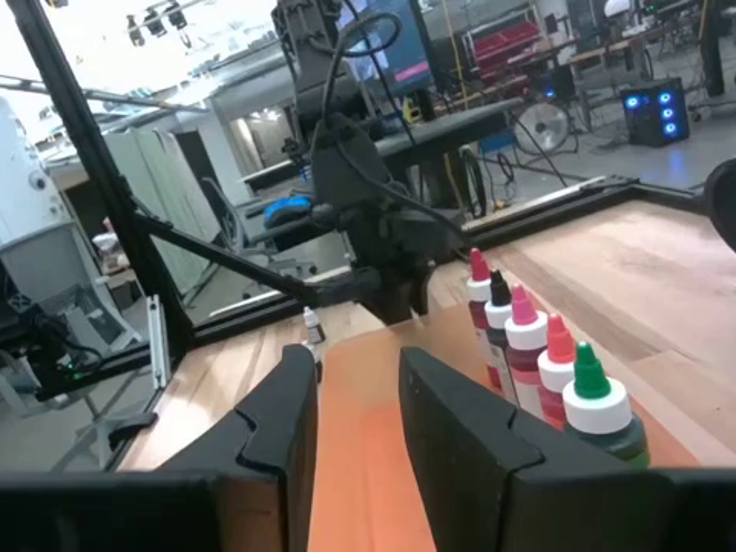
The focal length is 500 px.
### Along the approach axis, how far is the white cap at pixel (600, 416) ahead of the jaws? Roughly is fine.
9cm

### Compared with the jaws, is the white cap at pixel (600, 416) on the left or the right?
right

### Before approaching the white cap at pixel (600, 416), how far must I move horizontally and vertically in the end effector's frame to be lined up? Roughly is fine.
12cm right / 8cm down

